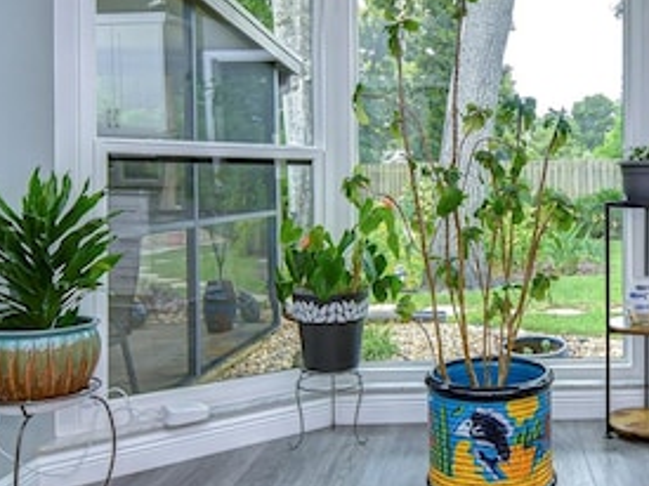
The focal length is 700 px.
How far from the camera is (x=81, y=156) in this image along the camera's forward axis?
2616mm

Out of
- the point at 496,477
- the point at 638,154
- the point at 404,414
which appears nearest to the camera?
the point at 496,477

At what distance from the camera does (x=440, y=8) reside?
288 centimetres

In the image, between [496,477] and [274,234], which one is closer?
[496,477]

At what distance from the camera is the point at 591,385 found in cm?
285

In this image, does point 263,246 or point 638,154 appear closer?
point 638,154

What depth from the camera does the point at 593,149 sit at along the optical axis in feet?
9.19

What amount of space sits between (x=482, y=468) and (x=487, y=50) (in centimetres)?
167

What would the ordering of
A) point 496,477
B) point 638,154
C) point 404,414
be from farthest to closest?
point 404,414 > point 638,154 > point 496,477

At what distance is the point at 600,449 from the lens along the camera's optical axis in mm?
2550

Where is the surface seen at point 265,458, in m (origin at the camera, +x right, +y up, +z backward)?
(-0.18, -0.77, -2.76)

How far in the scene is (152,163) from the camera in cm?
272

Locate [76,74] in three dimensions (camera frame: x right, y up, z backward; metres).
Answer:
(-0.82, 0.59, -2.59)

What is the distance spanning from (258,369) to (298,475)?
0.55 meters

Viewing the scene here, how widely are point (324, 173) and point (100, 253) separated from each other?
118cm

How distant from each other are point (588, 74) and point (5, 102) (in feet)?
6.95

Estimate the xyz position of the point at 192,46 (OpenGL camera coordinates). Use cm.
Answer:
(-49, 76, -279)

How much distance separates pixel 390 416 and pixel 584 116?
1.49 metres

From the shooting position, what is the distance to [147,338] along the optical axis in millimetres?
2833

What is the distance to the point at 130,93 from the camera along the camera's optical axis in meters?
2.70

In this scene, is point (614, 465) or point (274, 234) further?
point (274, 234)

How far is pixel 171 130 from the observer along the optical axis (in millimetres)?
2766

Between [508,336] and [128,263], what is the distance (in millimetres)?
1386
